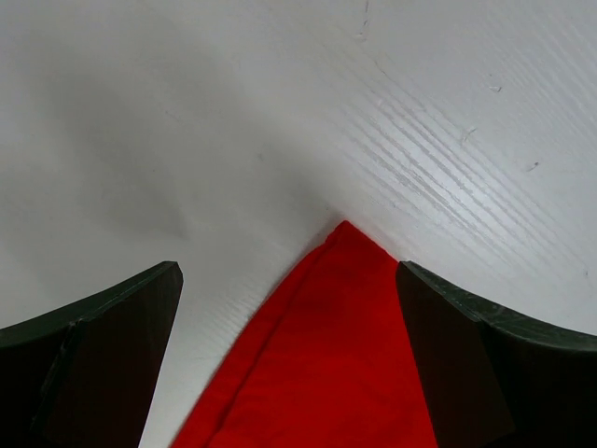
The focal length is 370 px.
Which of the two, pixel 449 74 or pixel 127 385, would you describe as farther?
pixel 449 74

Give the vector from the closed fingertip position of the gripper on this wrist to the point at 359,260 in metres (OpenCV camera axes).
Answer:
(0.033, -0.001, 0.022)

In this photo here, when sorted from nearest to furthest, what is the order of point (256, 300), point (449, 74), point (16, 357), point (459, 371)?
point (16, 357), point (459, 371), point (449, 74), point (256, 300)

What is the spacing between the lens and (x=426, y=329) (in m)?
0.117

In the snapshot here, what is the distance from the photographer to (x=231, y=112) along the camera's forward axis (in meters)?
0.152

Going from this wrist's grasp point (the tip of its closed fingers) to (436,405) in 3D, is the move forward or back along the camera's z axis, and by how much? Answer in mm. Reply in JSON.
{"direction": "back", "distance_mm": 39}

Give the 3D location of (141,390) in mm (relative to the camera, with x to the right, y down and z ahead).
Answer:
(-50, 51, 114)

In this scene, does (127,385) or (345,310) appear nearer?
(127,385)

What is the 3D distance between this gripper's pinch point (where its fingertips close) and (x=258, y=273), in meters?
0.027

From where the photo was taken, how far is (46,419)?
0.238 feet

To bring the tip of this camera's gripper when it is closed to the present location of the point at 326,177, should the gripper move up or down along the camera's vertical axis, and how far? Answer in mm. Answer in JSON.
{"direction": "up", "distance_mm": 39}

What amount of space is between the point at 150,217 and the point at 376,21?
12.6 cm

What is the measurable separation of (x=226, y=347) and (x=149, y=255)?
0.193ft

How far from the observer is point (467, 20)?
146mm

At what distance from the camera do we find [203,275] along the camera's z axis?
0.171m

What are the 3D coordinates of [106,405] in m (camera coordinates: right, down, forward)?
(-0.051, 0.046, 0.095)

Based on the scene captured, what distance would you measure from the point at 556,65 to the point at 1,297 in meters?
0.269

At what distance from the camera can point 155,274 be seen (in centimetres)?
12.7

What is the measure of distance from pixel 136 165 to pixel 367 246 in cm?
10.8

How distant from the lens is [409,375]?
18.9cm

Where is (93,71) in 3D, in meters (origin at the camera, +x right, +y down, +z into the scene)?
(-0.084, -0.064, 0.146)

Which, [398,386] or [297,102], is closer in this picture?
[297,102]

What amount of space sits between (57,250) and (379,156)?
0.152m

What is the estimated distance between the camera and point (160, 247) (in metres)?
0.167

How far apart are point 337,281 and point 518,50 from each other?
12.5 cm

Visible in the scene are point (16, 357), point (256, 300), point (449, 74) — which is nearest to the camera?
point (16, 357)

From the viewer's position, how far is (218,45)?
145 millimetres
